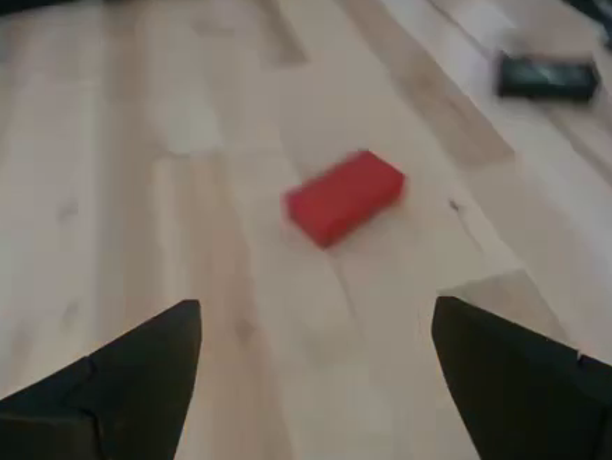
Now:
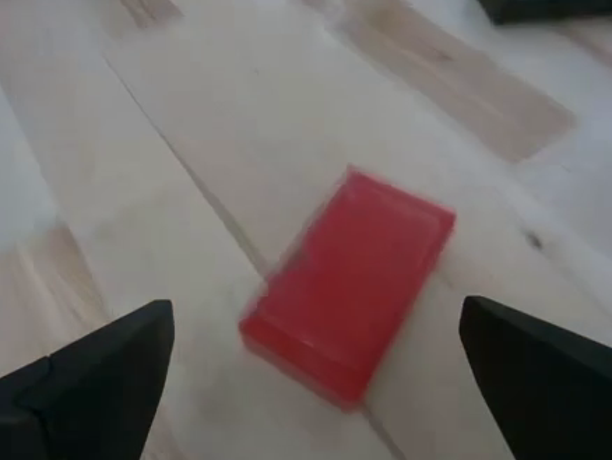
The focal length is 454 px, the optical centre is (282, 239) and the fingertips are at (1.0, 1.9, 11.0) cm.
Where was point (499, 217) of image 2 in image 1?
[440, 191]
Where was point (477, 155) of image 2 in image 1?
[444, 161]
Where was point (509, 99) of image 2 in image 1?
[480, 137]
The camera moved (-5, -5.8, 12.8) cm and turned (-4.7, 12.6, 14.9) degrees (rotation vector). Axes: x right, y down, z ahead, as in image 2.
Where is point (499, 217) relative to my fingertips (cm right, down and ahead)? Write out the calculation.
In image 1: (440, 191)
Lens distortion: small
Corrected for the turn = (440, 191) rotated by (4.7, -12.6, -14.9) degrees = (315, 131)
Disparity in x = 315 - 499 = -184 px
Pixels from centre = 315 - 282 = 33 px
Depth = (focal length · move right - pixels from centre · move ahead) / disparity = (454 · (-5) - 33 · 12.8) / (-184) = (-2270 - 422.4) / (-184) = -2692.4 / (-184) = 14.6 cm
Right of the camera = (x - centre x) · depth / focal length = (499 - 282) · 14.6 / 454 = 7.0 cm
Down from the camera = (y - centre y) · depth / focal length = (217 - 239) · 14.6 / 454 = -0.7 cm
From the fingertips = (right, down, depth) - fingertips = (7.0, -0.7, 14.6) - (1.0, 1.9, 11.0) = (6.0, -2.6, 3.6) cm
Is that point where the fingertips would close? no
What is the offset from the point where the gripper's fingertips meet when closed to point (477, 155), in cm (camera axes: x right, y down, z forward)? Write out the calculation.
In image 1: (444, 161)
Lens distortion: small
Corrected for the turn = (444, 161) rotated by (4.7, -12.6, -14.9) degrees = (312, 101)
Disparity in x = 312 - 477 = -165 px
Pixels from centre = 312 - 282 = 30 px
Depth = (focal length · move right - pixels from centre · move ahead) / disparity = (454 · (-5) - 30 · 12.8) / (-165) = (-2270 - 384) / (-165) = -2654 / (-165) = 16.1 cm
Right of the camera = (x - centre x) · depth / focal length = (477 - 282) · 16.1 / 454 = 6.9 cm
Down from the camera = (y - centre y) · depth / focal length = (155 - 239) · 16.1 / 454 = -3.0 cm
From the fingertips = (right, down, depth) - fingertips = (6.9, -3.0, 16.1) - (1.0, 1.9, 11.0) = (5.9, -4.9, 5.1) cm
Is that point where the fingertips would close? no
